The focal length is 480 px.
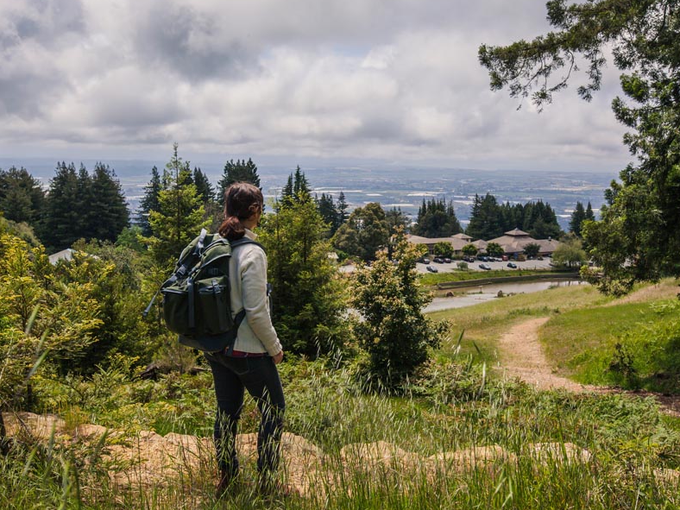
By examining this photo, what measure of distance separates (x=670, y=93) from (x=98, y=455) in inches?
475

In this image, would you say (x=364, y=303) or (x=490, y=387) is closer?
(x=490, y=387)

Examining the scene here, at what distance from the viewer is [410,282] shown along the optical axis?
11.0 m

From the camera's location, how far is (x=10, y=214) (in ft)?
242

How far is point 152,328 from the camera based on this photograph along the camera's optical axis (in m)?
16.0

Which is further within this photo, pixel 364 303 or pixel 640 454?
pixel 364 303

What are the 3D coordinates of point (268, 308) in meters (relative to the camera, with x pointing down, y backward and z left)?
(0.37, -3.37, 0.49)

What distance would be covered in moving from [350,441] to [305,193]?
12238 mm

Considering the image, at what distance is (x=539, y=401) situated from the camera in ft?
9.91

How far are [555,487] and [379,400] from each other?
122 centimetres

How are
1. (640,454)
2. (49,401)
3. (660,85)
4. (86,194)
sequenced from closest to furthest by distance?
(640,454) → (49,401) → (660,85) → (86,194)

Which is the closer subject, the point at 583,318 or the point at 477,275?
the point at 583,318

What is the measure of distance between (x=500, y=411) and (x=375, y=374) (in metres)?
8.12

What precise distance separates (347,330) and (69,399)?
26.9 ft

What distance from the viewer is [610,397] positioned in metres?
8.09

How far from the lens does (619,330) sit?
1713cm

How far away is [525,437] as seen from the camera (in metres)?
2.51

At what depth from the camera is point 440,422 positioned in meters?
2.82

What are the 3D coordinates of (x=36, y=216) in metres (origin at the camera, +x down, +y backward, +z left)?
(-6.44, -81.80, 49.94)

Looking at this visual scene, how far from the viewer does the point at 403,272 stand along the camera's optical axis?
1107 cm

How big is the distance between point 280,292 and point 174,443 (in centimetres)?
1037

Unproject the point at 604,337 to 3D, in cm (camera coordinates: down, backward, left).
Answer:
(298, -1699, -951)

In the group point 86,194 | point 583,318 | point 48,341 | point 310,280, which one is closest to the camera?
point 48,341
